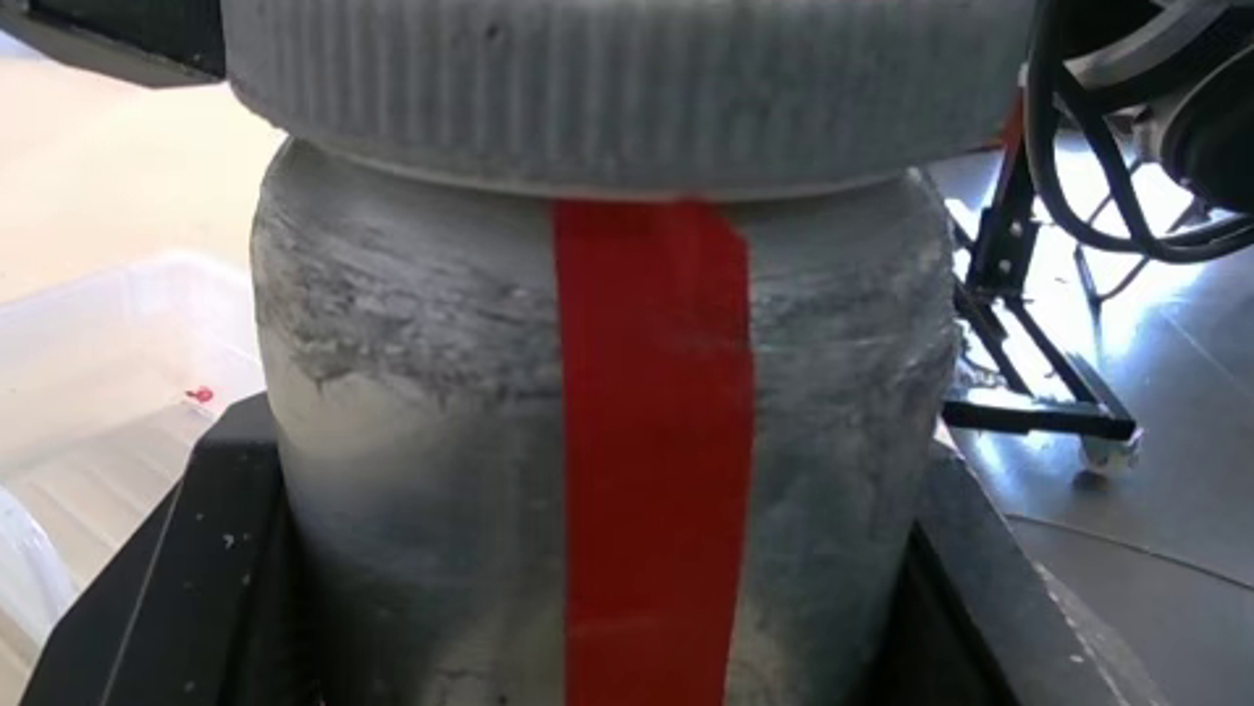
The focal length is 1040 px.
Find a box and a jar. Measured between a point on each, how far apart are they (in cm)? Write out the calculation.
Box: pixel (61, 434), depth ≈ 29.9 cm
Jar: pixel (596, 502), depth ≈ 5.8 cm
Difference in the image plane ≈ 12.8 cm
Depth difference = 29.9 − 5.8 = 24.1 cm
Distance = √(difference in the image plane² + depth difference²) = √(12.8² + 24.1²) = 27.3 cm
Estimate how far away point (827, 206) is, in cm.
5.7
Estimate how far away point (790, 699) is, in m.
0.066
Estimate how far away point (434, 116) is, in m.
0.054
